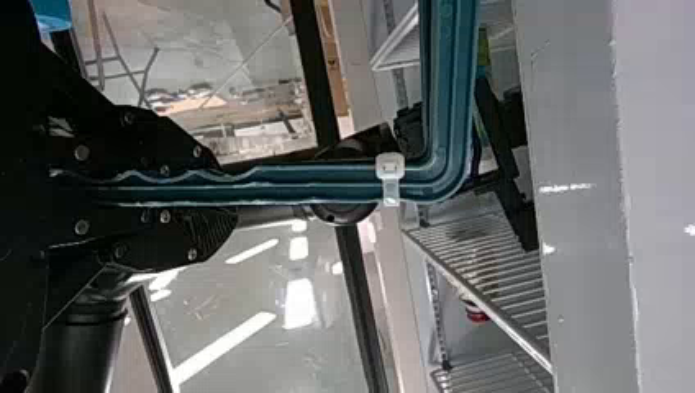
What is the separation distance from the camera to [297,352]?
70.5cm

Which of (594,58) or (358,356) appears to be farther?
(358,356)

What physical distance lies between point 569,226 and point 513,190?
0.762ft

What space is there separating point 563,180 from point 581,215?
0.043 feet

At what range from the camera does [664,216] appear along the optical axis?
10.2cm

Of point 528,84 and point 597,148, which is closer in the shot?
point 597,148

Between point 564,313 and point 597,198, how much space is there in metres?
0.05

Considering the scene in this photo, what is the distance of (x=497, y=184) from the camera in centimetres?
33.9

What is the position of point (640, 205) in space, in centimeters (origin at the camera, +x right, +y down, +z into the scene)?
(8.4, 0.3, 10.1)

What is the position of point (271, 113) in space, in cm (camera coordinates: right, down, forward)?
(-14.2, -15.2, 65.9)

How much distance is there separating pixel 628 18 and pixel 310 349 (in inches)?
28.28

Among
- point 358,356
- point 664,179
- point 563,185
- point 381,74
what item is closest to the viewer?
point 664,179

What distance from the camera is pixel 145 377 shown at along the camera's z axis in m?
0.76

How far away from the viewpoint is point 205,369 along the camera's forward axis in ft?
2.42

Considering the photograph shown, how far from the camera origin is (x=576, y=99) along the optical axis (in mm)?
111

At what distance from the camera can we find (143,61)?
669 millimetres

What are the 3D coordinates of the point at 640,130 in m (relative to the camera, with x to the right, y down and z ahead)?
(0.082, -0.018, 0.098)

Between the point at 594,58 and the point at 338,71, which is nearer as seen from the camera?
the point at 594,58

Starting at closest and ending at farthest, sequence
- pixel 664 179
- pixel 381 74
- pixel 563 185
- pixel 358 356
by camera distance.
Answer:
pixel 664 179
pixel 563 185
pixel 381 74
pixel 358 356

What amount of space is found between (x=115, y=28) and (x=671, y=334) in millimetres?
855

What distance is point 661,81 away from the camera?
96 mm

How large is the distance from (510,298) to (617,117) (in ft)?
0.91

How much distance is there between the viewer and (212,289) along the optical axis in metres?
0.70
